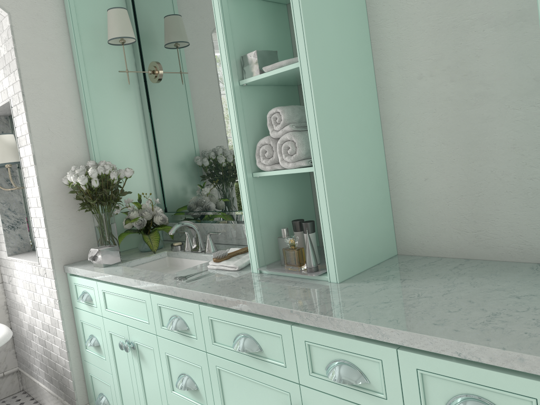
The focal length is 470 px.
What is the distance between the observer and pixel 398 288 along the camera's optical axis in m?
1.64

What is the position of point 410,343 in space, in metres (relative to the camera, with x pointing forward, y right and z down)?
(1.27, 0.38, 0.43)

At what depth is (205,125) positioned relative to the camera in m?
2.94

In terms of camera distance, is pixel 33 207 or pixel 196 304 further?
pixel 33 207

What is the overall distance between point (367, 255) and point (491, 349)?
0.84 meters

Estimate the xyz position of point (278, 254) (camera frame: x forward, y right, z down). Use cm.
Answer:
(220, 4, 34)

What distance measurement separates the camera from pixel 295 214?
2298 millimetres

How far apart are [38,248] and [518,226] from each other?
2830 mm

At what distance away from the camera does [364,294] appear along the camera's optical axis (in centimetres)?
162

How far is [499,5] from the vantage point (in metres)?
1.66

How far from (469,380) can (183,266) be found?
204 cm

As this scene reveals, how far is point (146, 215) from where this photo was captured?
3.03 metres

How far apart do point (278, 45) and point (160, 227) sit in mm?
1485

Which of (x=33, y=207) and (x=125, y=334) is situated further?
(x=33, y=207)

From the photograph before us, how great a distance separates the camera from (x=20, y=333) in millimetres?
3691

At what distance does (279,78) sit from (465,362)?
134 centimetres

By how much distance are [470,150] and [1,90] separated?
117 inches

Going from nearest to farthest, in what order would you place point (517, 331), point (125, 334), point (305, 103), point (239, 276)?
point (517, 331)
point (305, 103)
point (239, 276)
point (125, 334)

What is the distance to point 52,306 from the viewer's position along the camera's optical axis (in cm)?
307

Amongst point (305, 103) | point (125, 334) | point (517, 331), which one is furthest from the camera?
point (125, 334)

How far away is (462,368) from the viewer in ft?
3.87

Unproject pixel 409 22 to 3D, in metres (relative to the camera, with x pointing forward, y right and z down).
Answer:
(1.90, 0.57, -0.65)

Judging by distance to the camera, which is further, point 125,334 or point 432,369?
point 125,334
